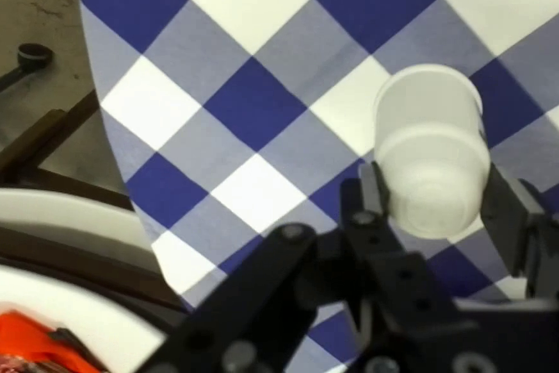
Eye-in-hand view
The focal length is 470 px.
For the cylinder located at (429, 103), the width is 0.037 m.
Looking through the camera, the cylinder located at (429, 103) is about 0.169 m away.
